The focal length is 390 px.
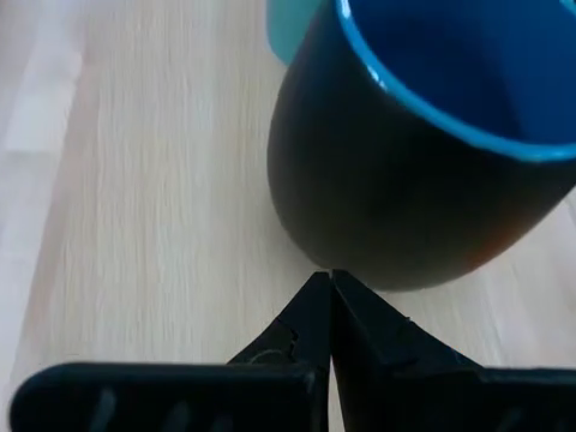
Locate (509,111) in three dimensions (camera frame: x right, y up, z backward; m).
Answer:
(0.090, 0.042, -0.155)

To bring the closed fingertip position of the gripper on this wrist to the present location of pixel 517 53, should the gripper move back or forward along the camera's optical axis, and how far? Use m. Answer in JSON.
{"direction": "forward", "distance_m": 0.039}

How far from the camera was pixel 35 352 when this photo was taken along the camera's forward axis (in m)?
0.267

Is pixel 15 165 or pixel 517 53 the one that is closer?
pixel 517 53

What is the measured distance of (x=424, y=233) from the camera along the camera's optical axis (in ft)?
0.415

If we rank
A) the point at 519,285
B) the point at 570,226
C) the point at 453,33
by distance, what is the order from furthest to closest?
the point at 570,226 → the point at 519,285 → the point at 453,33

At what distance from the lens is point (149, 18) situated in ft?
1.441

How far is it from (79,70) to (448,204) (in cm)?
40.0

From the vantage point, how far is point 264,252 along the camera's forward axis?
33.4 cm

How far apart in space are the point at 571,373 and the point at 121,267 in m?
0.315

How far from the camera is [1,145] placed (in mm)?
336

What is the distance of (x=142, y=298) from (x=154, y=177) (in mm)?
110

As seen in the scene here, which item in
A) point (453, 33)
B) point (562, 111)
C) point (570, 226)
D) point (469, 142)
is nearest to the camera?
point (469, 142)

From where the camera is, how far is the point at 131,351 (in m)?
0.279

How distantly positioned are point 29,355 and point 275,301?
177mm

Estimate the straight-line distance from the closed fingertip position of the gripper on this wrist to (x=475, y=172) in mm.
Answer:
51

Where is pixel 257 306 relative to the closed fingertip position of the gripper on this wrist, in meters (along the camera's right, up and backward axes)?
(-0.036, -0.052, -0.202)

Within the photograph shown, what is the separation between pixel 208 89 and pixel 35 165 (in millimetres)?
176

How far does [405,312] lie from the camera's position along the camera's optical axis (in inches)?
13.09

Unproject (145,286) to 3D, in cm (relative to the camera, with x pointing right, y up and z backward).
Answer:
(-11.0, -5.5, -30.2)

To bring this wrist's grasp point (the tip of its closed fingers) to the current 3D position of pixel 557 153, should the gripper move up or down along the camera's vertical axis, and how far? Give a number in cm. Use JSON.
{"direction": "up", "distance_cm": 3.7}

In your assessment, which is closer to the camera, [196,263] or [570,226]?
[196,263]

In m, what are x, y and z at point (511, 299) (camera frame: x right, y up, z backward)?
(0.210, -0.078, -0.358)

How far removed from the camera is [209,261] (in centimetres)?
32.1

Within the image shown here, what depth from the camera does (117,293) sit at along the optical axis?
0.971 feet

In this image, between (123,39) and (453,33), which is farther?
(123,39)

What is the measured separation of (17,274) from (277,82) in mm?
305
